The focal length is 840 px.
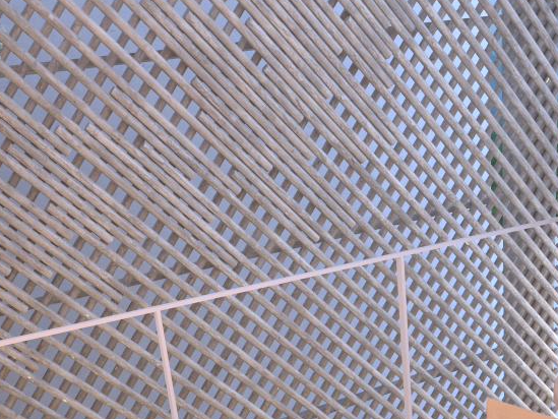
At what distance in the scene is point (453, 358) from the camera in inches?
167

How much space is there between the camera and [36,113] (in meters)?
4.40

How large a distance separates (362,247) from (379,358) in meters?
0.52

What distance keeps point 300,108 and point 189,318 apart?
0.95 meters

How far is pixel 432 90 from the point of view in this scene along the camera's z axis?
13.7ft

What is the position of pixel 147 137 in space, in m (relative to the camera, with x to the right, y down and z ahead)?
(-0.49, -0.25, 3.33)

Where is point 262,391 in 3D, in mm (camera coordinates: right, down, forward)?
(-62, 756, 3612)

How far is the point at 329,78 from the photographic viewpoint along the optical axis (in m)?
3.79

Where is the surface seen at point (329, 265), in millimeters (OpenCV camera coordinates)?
(223, 244, 3808)

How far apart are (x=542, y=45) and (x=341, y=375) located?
2.02 m

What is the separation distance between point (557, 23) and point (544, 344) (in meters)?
1.50

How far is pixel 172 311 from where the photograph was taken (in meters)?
3.44

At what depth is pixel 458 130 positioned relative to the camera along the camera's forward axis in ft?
13.8

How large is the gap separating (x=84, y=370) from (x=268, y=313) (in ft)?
4.40

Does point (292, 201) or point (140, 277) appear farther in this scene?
point (292, 201)

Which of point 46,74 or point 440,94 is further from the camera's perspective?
point 440,94

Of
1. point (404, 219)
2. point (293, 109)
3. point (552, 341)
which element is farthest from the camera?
point (552, 341)

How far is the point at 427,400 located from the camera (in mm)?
4160

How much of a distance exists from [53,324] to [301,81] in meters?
1.40

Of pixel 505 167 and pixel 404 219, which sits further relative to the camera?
pixel 505 167

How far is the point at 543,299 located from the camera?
4583mm

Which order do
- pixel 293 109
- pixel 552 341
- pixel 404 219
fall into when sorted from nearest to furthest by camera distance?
pixel 293 109 → pixel 404 219 → pixel 552 341

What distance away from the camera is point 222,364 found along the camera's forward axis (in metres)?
3.50
